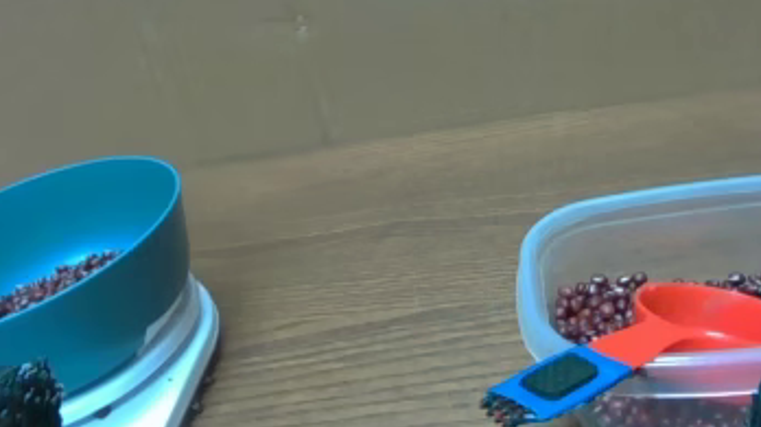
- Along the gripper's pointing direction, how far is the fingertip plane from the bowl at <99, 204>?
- 12.5 inches.
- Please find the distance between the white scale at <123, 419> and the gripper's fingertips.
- 12.0 inches.
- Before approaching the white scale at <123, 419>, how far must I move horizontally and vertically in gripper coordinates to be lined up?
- 5.5 inches left; 7.7 inches down.
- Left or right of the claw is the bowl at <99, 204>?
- Left.
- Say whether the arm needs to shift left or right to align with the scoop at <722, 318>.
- Right.
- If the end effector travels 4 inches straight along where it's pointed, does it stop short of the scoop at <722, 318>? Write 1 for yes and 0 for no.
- 1
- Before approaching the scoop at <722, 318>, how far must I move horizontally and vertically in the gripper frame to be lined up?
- 5.3 inches right; 4.8 inches down.
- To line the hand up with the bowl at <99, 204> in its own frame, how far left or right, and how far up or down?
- 7.8 inches left; 5.9 inches down.
